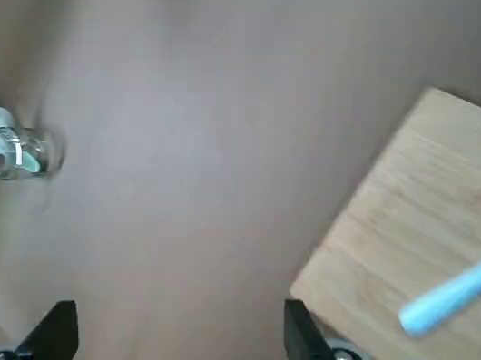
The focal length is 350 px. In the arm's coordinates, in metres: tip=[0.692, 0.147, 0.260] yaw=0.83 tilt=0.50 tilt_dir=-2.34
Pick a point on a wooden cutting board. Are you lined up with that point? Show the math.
Wooden cutting board: at (414, 226)
Spot straight below the gripper: (307, 209)
Error right in the picture: about 0.097 m
Error up in the picture: about -0.004 m
Picture right, in the arm's axes = (cos(yaw), sin(yaw)) = (cos(0.83), sin(0.83)) = (0.675, 0.738)
Picture up, in the arm's axes = (-sin(yaw), cos(yaw)) = (-0.738, 0.675)
Move = error right * picture right + error up * picture up = 0.097 * (0.675, 0.738) + (-0.004) * (-0.738, 0.675) = (0.068, 0.069) m
Target = tip + move = (0.692, 0.147) + (0.068, 0.069) = (0.760, 0.216) m
Length of the move = sqrt(0.068^2 + 0.069^2) = 0.097 m
Lined up (within 0.02 m)? 0.097 >= 0.02, so no
